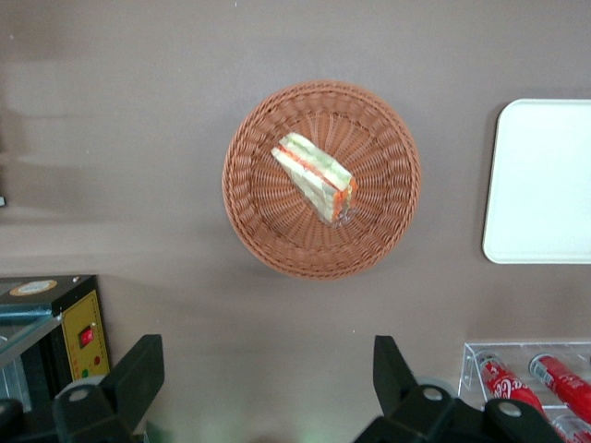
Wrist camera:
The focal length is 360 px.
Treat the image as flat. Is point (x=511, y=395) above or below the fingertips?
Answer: Below.
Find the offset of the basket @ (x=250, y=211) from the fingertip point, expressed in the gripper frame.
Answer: Left 6.0 centimetres, up 0.8 centimetres, forward 40.8 centimetres.
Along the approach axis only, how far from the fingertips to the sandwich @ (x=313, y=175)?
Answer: 32.6 centimetres.
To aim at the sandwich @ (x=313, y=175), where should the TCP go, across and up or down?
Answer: Right 3.4 centimetres, up 6.6 centimetres.
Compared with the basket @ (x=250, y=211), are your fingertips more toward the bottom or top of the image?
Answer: Bottom.
